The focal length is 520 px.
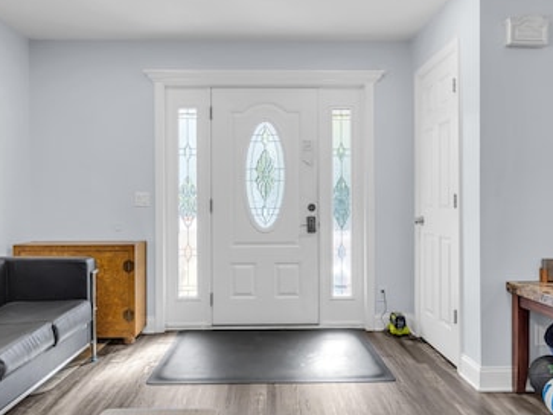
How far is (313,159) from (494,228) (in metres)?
1.82

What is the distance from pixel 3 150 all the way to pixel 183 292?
1.84 m

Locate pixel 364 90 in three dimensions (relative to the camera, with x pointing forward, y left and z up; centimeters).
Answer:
(451, -77, 102)

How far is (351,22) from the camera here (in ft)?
13.1

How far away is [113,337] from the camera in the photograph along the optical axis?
4061mm

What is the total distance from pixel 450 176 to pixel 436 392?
1430mm

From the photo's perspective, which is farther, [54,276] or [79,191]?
[79,191]

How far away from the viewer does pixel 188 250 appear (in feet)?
14.8

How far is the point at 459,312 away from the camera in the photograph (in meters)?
3.38

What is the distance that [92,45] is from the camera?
4.42 meters

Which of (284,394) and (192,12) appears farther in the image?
(192,12)

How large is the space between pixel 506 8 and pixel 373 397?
7.97 feet

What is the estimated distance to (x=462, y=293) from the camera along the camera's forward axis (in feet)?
11.0

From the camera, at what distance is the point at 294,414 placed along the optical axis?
8.93 feet

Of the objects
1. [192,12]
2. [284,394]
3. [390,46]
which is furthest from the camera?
[390,46]

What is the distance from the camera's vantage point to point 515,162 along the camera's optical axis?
3.09m

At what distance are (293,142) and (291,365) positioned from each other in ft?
6.29

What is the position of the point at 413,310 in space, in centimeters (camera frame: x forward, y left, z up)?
(444, -118, -88)

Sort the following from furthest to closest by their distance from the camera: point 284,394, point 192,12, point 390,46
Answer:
point 390,46 > point 192,12 > point 284,394

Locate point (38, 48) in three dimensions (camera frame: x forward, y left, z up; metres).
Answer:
(4.42, 2.04, 1.37)

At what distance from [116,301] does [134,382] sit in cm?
93

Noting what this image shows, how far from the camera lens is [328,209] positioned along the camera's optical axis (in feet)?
14.8

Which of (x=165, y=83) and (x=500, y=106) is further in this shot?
(x=165, y=83)
